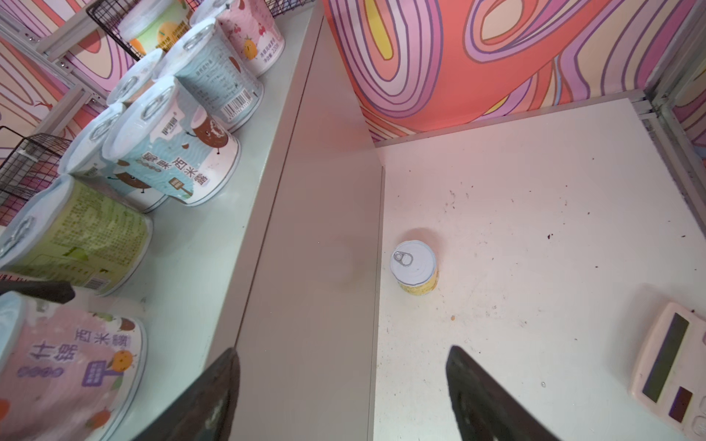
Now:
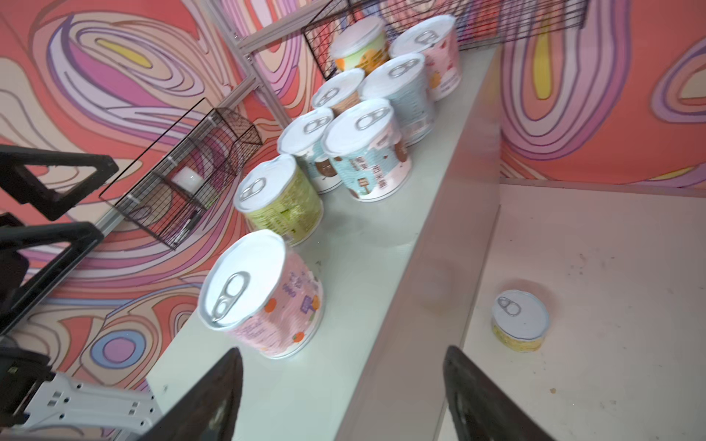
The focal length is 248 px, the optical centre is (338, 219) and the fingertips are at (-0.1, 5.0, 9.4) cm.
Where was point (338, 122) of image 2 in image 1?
[126, 117]
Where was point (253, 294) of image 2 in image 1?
out of view
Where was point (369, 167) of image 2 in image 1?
[170, 164]
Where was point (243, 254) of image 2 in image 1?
out of view
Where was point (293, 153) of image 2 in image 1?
[73, 170]
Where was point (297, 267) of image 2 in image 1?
[62, 330]
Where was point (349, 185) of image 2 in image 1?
[164, 191]
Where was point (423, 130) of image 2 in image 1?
[247, 106]
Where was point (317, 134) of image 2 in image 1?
[102, 138]
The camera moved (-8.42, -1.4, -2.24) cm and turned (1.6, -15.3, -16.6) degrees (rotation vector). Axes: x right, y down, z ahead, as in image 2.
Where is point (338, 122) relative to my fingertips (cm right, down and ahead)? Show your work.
Same point in image 1: (126, 117)
Lens distortion: small
Corrected for the turn = (126, 117) rotated by (-1.6, 15.3, 16.6) degrees = (251, 100)
Disparity in x = 251 - 338 = -87 px
Pixels from centre = 251 - 338 = -87 px
Depth = (focal length · move right - pixels from centre · move ahead) / disparity = (248 · (-8.42) - (-87) · (-2.24)) / (-87) = (-2088.16 - 194.88) / (-87) = -2283.04 / (-87) = 26.2 cm
Right of the camera ≈ 0.0 cm
Down from the camera ≈ -9.6 cm
From the fingertips = (right, down, depth) - fingertips = (0.0, -9.6, 26.2) - (-0.1, 5.0, 9.4) = (0.1, -14.6, 16.8) cm
If I closed now, would that point be between the fingertips? no
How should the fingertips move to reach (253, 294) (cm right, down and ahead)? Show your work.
Same point in image 1: out of view, so can't triangulate
Depth by eye ≈ 16.3 cm
Right of the camera ≈ -5.6 cm
Down from the camera ≈ 4.7 cm
From the fingertips = (right, down, depth) - fingertips = (-5.6, 4.7, 16.3) - (-0.1, 5.0, 9.4) = (-5.5, -0.3, 6.9) cm
If I closed now, would that point be between the fingertips? no
